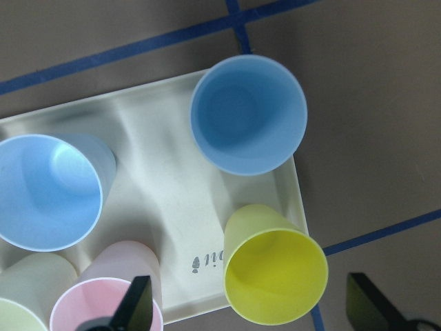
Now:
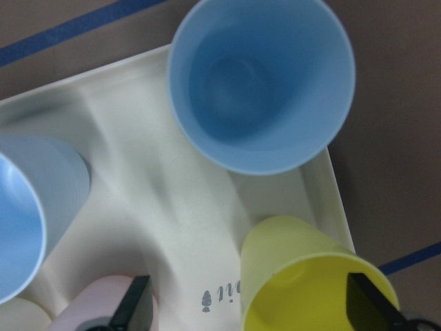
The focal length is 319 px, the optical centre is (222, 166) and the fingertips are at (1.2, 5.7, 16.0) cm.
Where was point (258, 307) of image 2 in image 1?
[234, 267]
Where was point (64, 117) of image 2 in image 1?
[100, 120]
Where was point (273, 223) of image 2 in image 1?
[249, 209]
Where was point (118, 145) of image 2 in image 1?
[140, 143]
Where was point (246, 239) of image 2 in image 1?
[229, 220]
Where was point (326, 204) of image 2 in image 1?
[289, 197]
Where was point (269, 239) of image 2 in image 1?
[246, 220]
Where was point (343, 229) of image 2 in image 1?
[301, 217]
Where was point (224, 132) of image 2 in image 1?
[220, 141]
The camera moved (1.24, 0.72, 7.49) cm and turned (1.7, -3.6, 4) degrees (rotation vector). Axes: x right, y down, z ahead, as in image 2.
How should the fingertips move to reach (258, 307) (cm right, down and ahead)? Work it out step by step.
In image 1: (234, 267)
Lens distortion: small
Corrected for the turn = (234, 267) rotated by (-1.7, 3.6, -4) degrees = (262, 276)
Shift in y = 276 − 307 = -31 px
Pixels from centre = 276 − 166 = 110 px
Depth = (focal length × move down − pixels from centre × move ahead) ÷ shift = (319 × 0.72 − 110 × 7.49) ÷ (-31) = (229.68 − 823.9) ÷ (-31) = -594.22 ÷ (-31) = 19.2 cm
Right of the camera = (x − centre x) × depth ÷ focal length = (258 − 222) × 19.2 ÷ 319 = 2.2 cm
Down from the camera = (y − centre y) × depth ÷ focal length = (307 − 166) × 19.2 ÷ 319 = 8.5 cm
Offset = (right, down, depth) − fingertips = (2.2, 8.5, 19.2) − (1.2, 5.7, 16.0) = (1.0, 2.8, 3.2) cm
Between the fingers? no
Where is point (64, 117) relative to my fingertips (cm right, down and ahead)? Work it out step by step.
In image 1: (100, 120)
Lens distortion: small
Corrected for the turn = (100, 120) rotated by (-1.7, 3.6, -4) degrees = (120, 138)
Shift in x = 120 − 64 = 56 px
Pixels from centre = 120 − 222 = -102 px
Depth = (focal length × move right − pixels from centre × move ahead) ÷ shift = (319 × 1.24 − (-102) × 7.49) ÷ 56 = (395.56 − (-763.98)) ÷ 56 = 1159.54 ÷ 56 = 20.7 cm
Right of the camera = (x − centre x) × depth ÷ focal length = (64 − 222) × 20.7 ÷ 319 = -10.3 cm
Down from the camera = (y − centre y) × depth ÷ focal length = (117 − 166) × 20.7 ÷ 319 = -3.2 cm
Offset = (right, down, depth) − fingertips = (-10.3, -3.2, 20.7) − (1.2, 5.7, 16.0) = (-11.5, -8.9, 4.7) cm
Between the fingers? no
